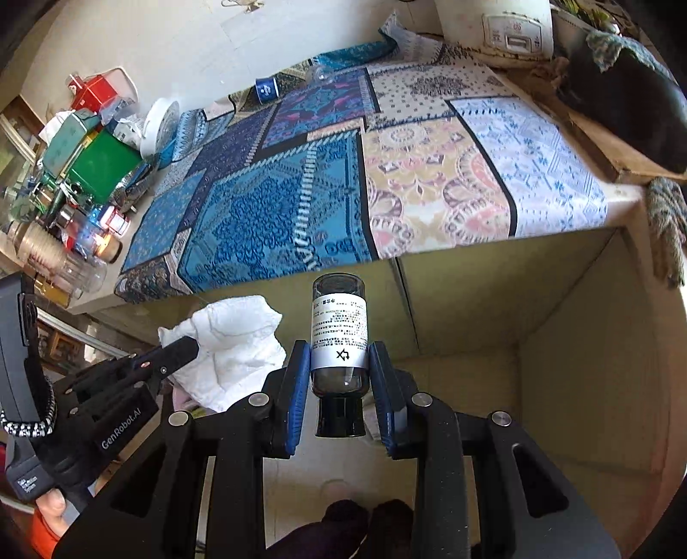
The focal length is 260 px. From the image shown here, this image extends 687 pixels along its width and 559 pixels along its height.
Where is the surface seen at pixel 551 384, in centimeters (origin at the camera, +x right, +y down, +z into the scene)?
(50.0, 23.1, 43.6)

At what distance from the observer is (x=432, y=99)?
0.962 ft

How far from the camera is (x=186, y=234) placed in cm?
33.5

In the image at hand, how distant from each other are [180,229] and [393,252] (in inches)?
12.31

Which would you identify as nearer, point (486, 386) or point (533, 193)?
point (533, 193)

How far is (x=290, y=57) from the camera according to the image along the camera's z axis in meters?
0.464

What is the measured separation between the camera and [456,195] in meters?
0.207

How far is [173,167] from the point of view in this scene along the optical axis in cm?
53.8

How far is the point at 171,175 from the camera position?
0.508 metres

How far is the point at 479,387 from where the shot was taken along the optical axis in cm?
70.5

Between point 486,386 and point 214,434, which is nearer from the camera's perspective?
point 214,434

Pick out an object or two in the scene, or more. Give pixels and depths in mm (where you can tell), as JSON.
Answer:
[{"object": "clear plastic cup", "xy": [320, 73]}, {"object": "green box", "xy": [103, 168]}, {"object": "small dark bottle", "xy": [339, 331], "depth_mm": 114}, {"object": "dark bag", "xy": [627, 95]}, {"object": "blue cup", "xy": [266, 89], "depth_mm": 467}]

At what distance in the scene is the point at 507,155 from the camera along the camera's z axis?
0.207 m

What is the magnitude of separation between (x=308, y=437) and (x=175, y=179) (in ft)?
2.934

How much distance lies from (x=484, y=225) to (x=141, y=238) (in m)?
0.548

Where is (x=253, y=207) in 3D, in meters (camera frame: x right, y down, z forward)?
(-0.100, -0.092, 0.299)

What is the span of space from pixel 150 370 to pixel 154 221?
0.443 meters

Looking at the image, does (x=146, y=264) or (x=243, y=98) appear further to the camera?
(x=243, y=98)
